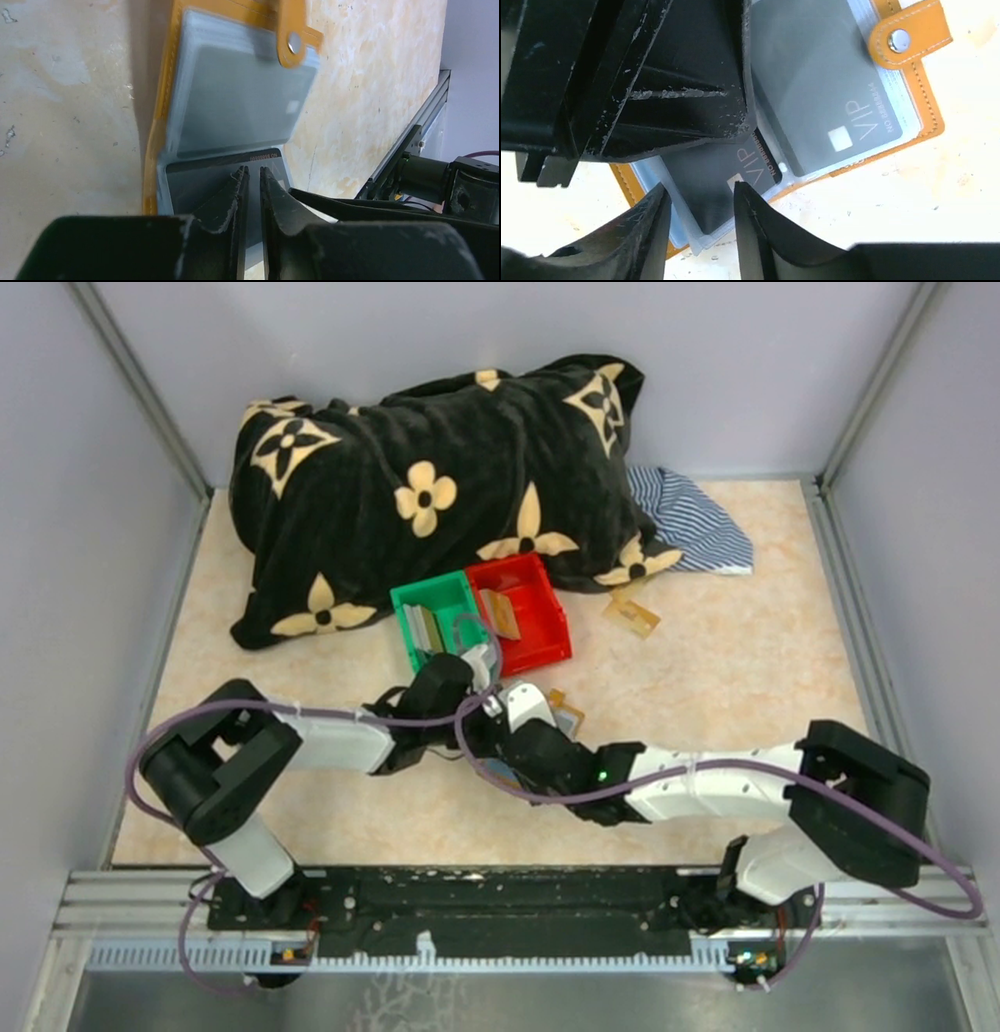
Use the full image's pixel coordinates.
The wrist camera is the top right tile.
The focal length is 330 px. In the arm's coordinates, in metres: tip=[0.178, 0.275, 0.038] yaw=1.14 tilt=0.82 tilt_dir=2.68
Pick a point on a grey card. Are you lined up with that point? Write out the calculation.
Grey card: pixel (824, 72)
Where the gripper would land if lowered vertically: (704, 185)
Error right in the image ≈ 0.055 m
Error up in the image ≈ 0.053 m
Image right, in the arm's axes = (cos(yaw), sin(yaw)) = (cos(1.14), sin(1.14)) = (0.418, 0.909)
Image up, in the arm's axes = (-sin(yaw), cos(yaw)) = (-0.909, 0.418)
Move = error right · image right + error up · image up = 0.055 · (0.418, 0.909) + 0.053 · (-0.909, 0.418) = (-0.025, 0.072) m
Goal = tip + move = (0.178, 0.275) + (-0.025, 0.072) = (0.153, 0.347) m
Distance to move = √((-0.025)² + 0.072²) = 0.076 m
Lined up (within 0.02 m)? 0.076 ≥ 0.02, so no
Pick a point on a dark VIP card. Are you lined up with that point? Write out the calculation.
Dark VIP card: pixel (725, 178)
Where the gripper would land if lowered vertically: (704, 185)
Error right in the image ≈ 0.010 m
Error up in the image ≈ 0.002 m
Image right, in the arm's axes = (cos(yaw), sin(yaw)) = (cos(1.14), sin(1.14)) = (0.418, 0.909)
Image up, in the arm's axes = (-sin(yaw), cos(yaw)) = (-0.909, 0.418)
Move = error right · image right + error up · image up = 0.010 · (0.418, 0.909) + 0.002 · (-0.909, 0.418) = (0.002, 0.010) m
Goal = tip + move = (0.178, 0.275) + (0.002, 0.010) = (0.180, 0.285) m
Distance to move = √(0.002² + 0.010²) = 0.010 m
Lined up (within 0.02 m)? 0.010 < 0.02, so yes
